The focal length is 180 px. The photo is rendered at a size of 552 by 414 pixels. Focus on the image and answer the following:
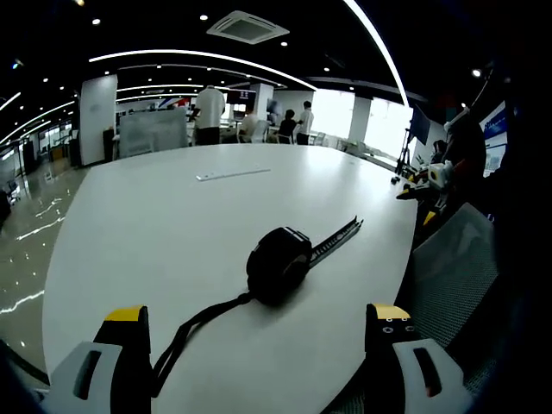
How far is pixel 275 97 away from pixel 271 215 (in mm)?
8172

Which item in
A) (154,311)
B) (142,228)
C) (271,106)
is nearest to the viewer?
(154,311)

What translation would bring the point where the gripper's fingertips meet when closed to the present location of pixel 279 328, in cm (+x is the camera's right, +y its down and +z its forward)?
(0.9, 7.1, 6.9)

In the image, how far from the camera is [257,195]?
46.5 centimetres

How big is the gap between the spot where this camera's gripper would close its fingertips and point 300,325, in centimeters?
10.9

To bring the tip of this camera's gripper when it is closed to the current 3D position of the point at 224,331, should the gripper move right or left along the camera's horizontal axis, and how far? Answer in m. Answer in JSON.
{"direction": "left", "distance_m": 0.052}

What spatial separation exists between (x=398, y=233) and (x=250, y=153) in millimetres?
733

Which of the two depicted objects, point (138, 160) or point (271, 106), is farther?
point (271, 106)

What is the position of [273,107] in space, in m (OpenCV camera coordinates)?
(0.223, -4.159, 6.099)

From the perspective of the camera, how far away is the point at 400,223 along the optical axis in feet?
1.419

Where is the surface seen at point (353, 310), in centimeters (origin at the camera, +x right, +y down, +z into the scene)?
(11.7, 13.0, 20.8)

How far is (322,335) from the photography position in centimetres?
17.9

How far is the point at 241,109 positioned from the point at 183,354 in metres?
6.643

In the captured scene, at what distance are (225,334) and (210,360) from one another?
0.038 metres

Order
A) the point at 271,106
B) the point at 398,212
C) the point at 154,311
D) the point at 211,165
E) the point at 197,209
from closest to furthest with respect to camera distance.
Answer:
the point at 154,311
the point at 197,209
the point at 398,212
the point at 211,165
the point at 271,106

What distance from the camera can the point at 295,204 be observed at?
0.445 metres

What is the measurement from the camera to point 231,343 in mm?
162

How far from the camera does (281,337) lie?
175mm

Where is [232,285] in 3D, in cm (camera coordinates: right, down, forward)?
(-4.8, 9.3, 23.0)

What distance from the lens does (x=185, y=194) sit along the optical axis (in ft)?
1.405

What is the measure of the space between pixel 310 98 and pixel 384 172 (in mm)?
6606

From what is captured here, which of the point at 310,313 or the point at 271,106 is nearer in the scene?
the point at 310,313

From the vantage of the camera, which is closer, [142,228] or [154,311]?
[154,311]

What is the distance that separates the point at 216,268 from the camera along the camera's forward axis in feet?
0.825

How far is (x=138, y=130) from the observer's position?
0.954 meters

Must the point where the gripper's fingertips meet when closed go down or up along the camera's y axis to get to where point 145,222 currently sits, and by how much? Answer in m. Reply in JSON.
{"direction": "up", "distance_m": 0.045}

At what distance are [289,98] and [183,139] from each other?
6.956m
